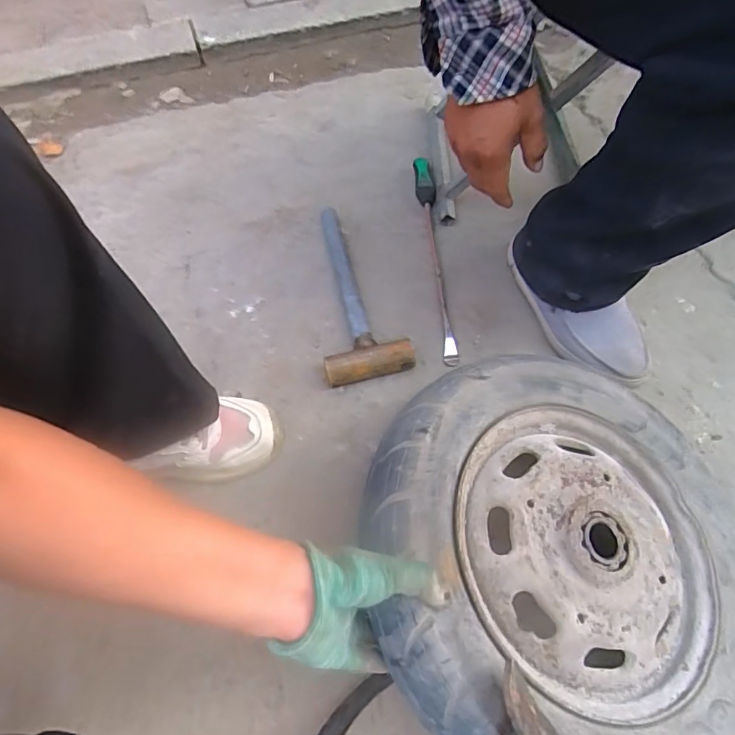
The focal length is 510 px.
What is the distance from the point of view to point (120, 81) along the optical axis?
0.95 metres

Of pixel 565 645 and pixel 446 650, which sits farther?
pixel 565 645

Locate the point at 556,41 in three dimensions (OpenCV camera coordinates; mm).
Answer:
(379, -656, 1021)

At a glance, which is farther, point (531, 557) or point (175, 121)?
point (175, 121)

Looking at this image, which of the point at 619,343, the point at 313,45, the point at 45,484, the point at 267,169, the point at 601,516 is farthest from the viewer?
the point at 313,45

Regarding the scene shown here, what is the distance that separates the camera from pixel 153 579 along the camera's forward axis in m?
0.30

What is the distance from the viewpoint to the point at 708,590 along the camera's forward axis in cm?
48.1

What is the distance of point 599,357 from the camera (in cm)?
65.8

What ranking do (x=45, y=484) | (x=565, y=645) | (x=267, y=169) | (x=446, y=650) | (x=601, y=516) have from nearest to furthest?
(x=45, y=484) → (x=446, y=650) → (x=565, y=645) → (x=601, y=516) → (x=267, y=169)

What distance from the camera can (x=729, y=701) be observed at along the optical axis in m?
0.42

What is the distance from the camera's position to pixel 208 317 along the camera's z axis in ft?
2.40

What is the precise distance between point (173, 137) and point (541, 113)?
0.69 meters

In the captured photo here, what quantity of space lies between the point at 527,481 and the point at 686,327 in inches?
16.09

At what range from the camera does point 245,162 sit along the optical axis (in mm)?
874

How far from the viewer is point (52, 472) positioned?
0.29 metres

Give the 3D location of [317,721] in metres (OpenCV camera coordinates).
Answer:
(-0.049, 0.349, 0.501)

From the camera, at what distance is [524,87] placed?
442mm

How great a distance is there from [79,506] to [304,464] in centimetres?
37.1

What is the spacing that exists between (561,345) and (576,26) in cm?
36.0

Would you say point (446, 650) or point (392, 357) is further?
point (392, 357)

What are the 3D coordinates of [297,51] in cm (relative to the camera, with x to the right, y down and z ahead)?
(-13.6, -61.4, 98.7)

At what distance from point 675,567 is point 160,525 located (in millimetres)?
444

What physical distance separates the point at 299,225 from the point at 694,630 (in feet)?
2.32
